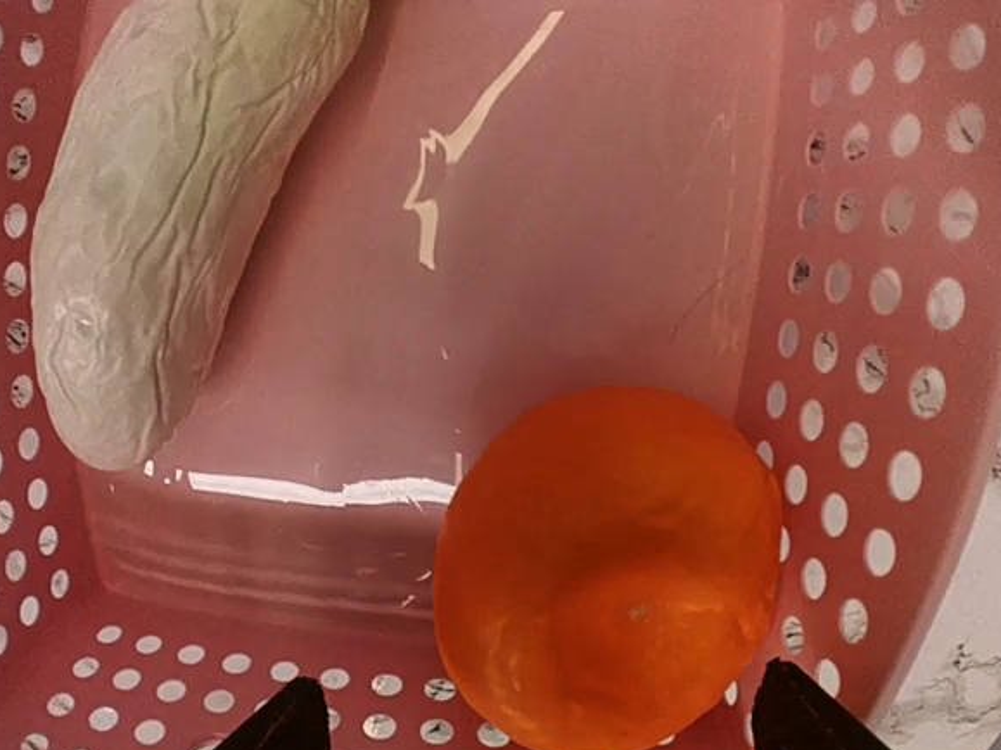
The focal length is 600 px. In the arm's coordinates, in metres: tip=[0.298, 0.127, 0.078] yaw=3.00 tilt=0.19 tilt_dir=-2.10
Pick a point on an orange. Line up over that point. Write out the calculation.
Orange: at (607, 574)
Where the gripper would land: (530, 667)
Gap right in the image ≈ 0.014 m
Gap up in the image ≈ 0.019 m
Image right, in the arm's axes = (cos(yaw), sin(yaw)) = (cos(3.00), sin(3.00)) = (-0.990, 0.141)
Image up, in the arm's axes = (-sin(yaw), cos(yaw)) = (-0.141, -0.990)
Move = gap right × image right + gap up × image up = 0.014 × (-0.990, 0.141) + 0.019 × (-0.141, -0.990) = (-0.017, -0.017) m
Goal = tip + move = (0.298, 0.127) + (-0.017, -0.017) = (0.281, 0.110) m
Length of the move = √((-0.017)² + (-0.017)²) = 0.024 m
Lined up before the move (within 0.02 m)? 0.024 ≥ 0.02, so no
